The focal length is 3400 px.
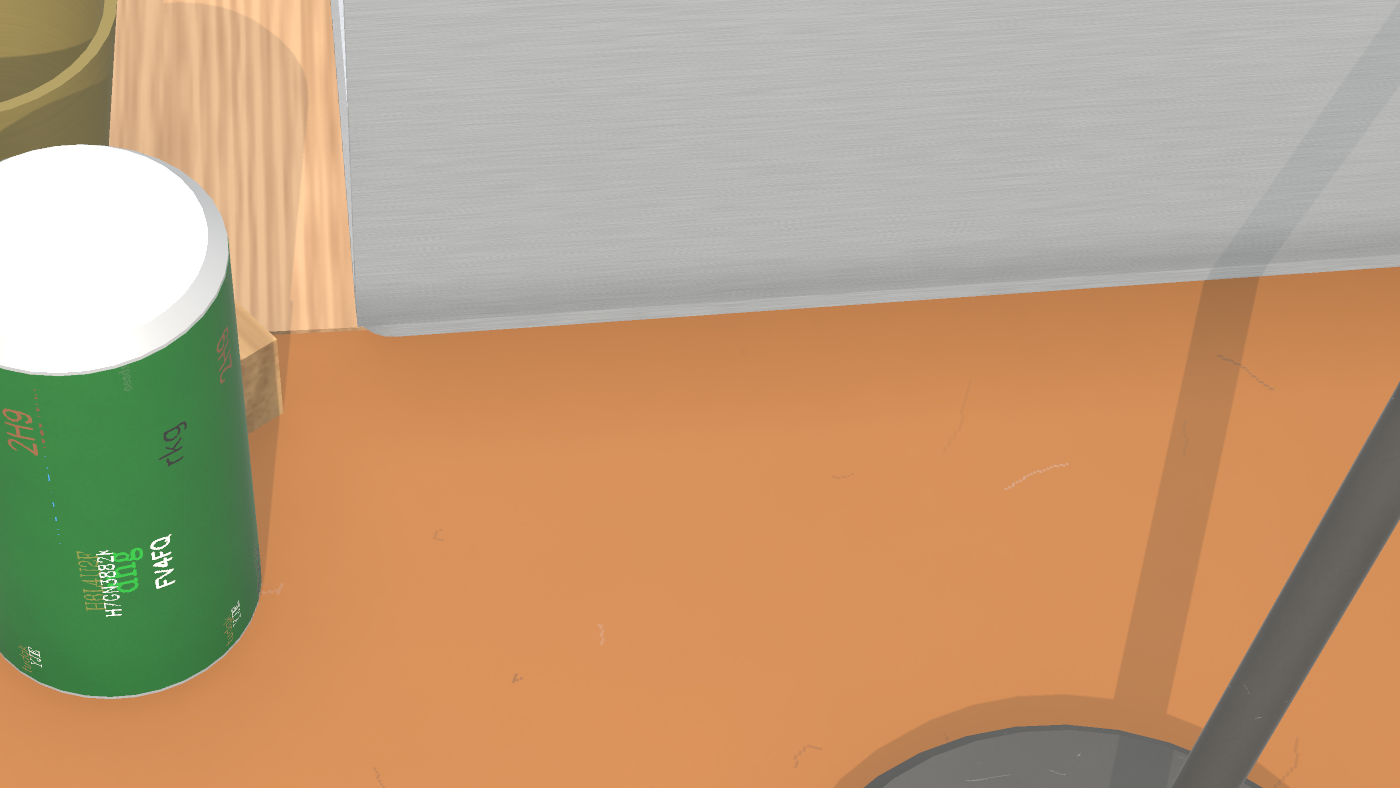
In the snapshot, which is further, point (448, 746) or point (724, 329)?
point (724, 329)

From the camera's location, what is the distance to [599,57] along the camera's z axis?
706 millimetres

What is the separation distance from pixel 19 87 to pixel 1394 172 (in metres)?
0.346

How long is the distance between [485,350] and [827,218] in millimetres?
102

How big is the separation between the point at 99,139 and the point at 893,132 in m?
0.202

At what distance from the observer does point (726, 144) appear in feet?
2.494

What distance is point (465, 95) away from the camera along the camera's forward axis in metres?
0.718

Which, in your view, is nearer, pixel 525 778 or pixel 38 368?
pixel 38 368

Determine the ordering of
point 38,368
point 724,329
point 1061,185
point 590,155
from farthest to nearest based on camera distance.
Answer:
point 724,329, point 1061,185, point 590,155, point 38,368

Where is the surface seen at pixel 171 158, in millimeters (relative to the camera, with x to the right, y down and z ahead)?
(-140, -62, 900)

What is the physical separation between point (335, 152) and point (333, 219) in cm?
2.5

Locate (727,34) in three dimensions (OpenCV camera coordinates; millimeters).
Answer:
(6, -74, 701)

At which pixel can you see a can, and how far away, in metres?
[119, 426], 0.711 metres

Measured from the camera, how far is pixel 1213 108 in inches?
30.30

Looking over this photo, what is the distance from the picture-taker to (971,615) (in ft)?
2.662

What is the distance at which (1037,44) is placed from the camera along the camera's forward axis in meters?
0.723

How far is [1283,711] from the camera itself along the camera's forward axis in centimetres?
64.7

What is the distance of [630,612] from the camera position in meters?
0.808
